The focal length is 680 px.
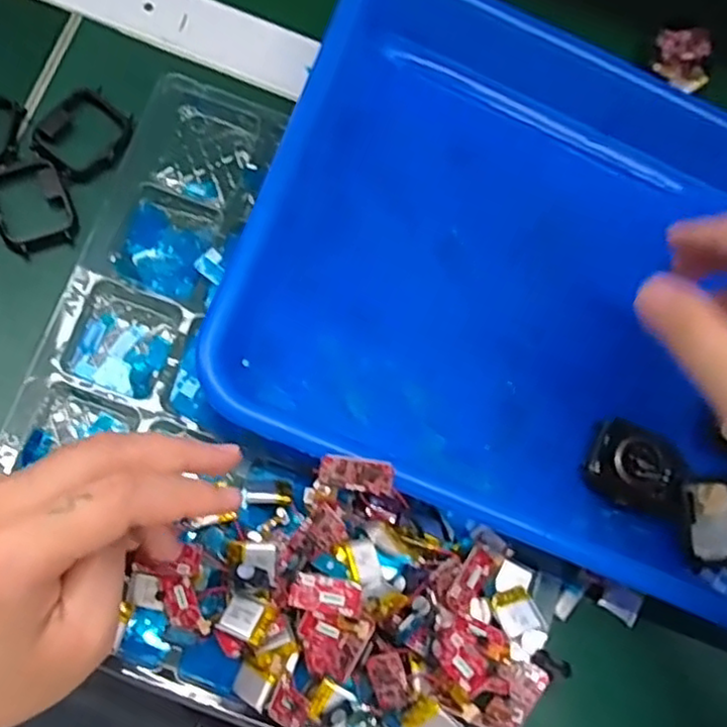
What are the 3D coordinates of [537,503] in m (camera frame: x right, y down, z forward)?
(0.076, 0.067, 0.323)

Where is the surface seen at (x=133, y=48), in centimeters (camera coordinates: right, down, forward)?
(-12.3, -15.9, 36.8)

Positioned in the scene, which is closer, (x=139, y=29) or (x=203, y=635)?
(x=203, y=635)

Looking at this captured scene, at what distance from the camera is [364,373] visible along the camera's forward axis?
1.024ft

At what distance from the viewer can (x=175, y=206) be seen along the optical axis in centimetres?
34.6

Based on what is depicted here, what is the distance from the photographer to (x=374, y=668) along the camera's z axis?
0.273 meters

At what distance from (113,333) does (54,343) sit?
30 mm

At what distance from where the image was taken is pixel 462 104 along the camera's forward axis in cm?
39.8

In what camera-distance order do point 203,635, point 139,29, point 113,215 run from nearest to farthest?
point 203,635 → point 113,215 → point 139,29

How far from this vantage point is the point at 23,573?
17.6 cm

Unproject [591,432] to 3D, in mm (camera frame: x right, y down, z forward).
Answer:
(102, 36, 341)

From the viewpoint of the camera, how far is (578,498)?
1.075ft

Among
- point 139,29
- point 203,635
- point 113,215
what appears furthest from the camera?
point 139,29

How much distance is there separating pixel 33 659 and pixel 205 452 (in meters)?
0.087

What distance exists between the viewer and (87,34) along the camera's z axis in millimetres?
368

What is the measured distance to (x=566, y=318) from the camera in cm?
35.7

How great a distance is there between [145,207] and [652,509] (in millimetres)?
280

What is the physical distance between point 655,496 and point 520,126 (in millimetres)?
206

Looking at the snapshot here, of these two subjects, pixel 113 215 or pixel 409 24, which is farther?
pixel 409 24

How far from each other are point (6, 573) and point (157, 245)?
0.198m

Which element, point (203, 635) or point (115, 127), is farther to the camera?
point (115, 127)

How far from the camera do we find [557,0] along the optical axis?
49.94 inches

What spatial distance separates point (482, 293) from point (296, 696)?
20.5cm
